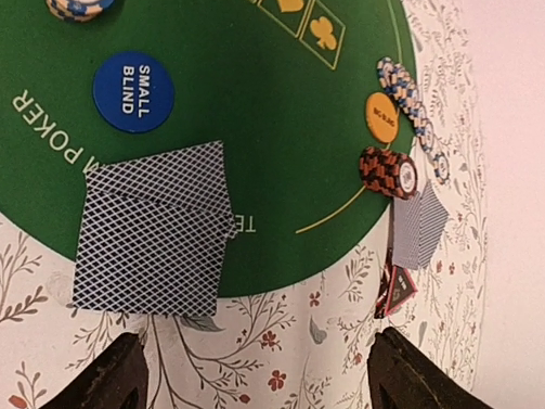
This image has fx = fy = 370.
<question>Please give the horizontal and the vertical move that line up the jaws with the blue disc located at (132, 88). No need to be exact.</question>
<answer>Roughly 0.07 meters to the left and 0.04 meters up.</answer>
<question>How far ahead, along the approach direction, is the blue disc located at (132, 88) from the gripper fingers? No need to be exact.</question>
<answer>About 0.13 meters, forward only.</answer>
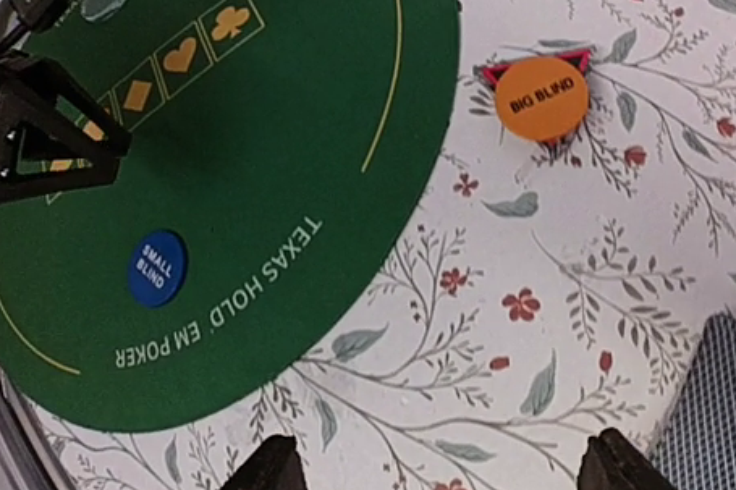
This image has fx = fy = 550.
<question>Please give the horizontal and the vertical move that line up the jaws with the orange disc. No need to be exact.</question>
<answer>Roughly 0.05 meters to the right and 0.01 meters up.</answer>
<question>How far ahead, along the approach direction, is the orange disc from the gripper fingers? No need to be exact.</question>
<answer>About 0.21 meters, forward only.</answer>
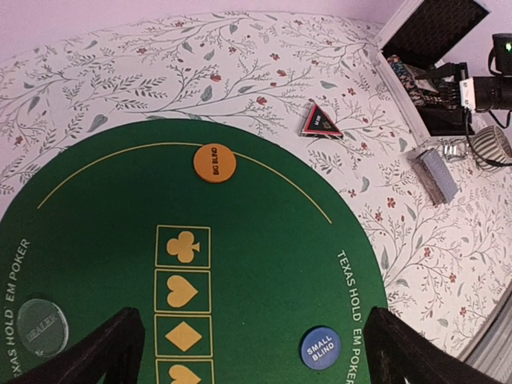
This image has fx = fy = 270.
<question>Please give the horizontal and the vertical move that line up the jaws with the dark red-edged triangular marker. No need to be exact.</question>
<answer>Roughly 0.09 meters to the right and 0.01 meters up.</answer>
<question>How far ahead, along the approach direction, is the orange disc located at (214, 159) from the gripper fingers? No need to be exact.</question>
<answer>About 0.23 meters, forward only.</answer>
